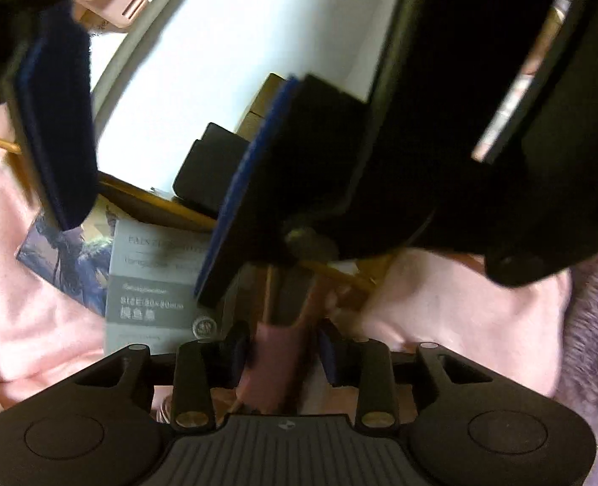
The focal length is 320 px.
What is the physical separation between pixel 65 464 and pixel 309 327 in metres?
0.101

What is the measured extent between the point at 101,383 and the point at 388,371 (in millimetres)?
80

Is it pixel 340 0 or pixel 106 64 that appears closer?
pixel 106 64

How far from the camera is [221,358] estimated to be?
94 millimetres

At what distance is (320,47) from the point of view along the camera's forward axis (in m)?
0.203

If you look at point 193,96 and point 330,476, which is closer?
point 330,476

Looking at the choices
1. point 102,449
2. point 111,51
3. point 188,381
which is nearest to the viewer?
point 102,449

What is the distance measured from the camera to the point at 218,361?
0.093m

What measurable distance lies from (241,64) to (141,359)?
7.44 inches

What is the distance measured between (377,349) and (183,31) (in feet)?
0.717

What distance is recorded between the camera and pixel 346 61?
0.209m

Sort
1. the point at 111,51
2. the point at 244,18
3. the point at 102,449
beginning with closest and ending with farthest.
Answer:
the point at 102,449 < the point at 111,51 < the point at 244,18

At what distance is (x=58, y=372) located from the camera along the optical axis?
117 mm

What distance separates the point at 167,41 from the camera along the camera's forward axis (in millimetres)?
166

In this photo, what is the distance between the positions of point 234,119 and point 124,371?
165 mm

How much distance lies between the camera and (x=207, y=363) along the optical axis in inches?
3.62

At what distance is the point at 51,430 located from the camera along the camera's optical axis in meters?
0.041

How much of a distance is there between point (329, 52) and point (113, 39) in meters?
0.156

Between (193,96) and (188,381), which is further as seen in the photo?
(193,96)

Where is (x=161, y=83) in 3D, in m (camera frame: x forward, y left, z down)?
(0.170, 0.087, -0.104)

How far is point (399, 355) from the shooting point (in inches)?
3.68

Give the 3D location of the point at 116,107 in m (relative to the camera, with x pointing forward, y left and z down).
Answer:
(0.162, 0.115, -0.088)

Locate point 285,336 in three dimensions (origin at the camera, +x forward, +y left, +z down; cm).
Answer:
(11.9, 0.5, 3.6)
